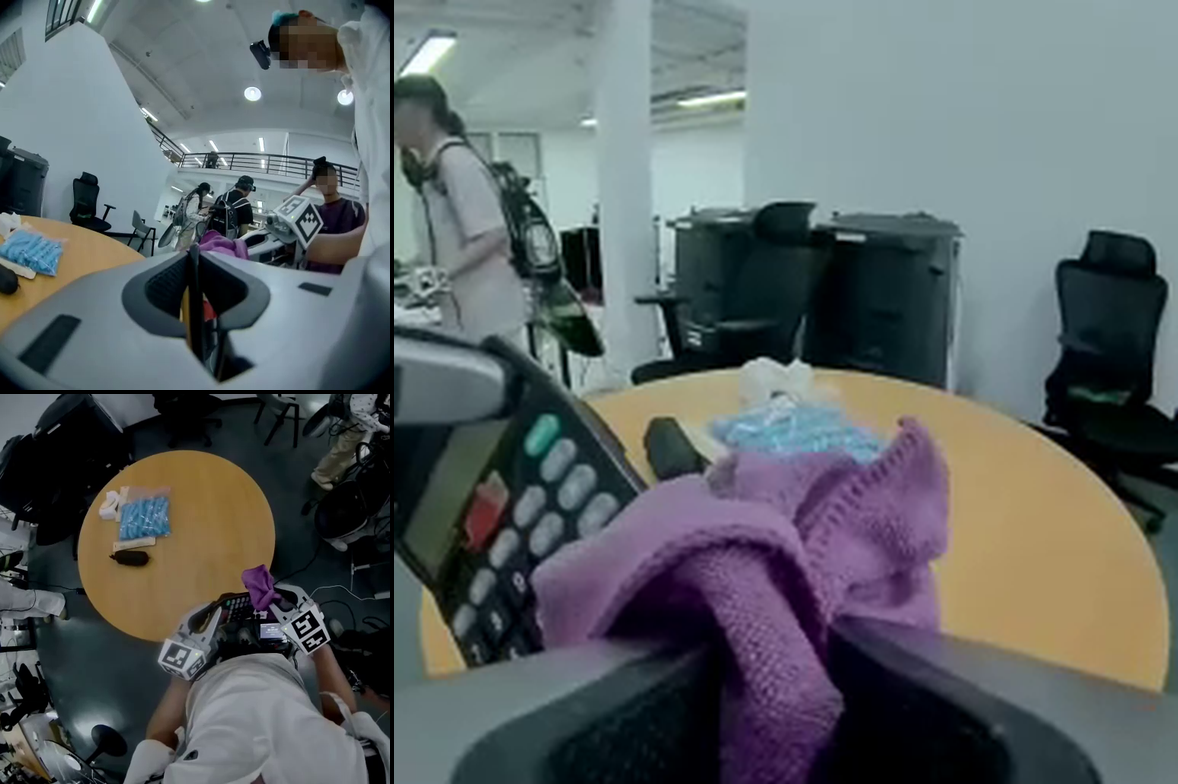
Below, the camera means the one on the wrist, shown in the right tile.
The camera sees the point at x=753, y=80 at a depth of 2.6 meters.
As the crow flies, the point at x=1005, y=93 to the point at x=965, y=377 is 1.4 meters.
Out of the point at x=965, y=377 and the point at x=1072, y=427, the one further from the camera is the point at x=965, y=377.
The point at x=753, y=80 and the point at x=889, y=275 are 1.8 meters apart.
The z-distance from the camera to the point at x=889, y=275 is 1.7 meters.
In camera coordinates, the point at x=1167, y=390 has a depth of 1.8 meters.
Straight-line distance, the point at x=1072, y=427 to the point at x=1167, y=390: 0.7 meters.
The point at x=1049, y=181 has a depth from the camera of 1.8 meters.
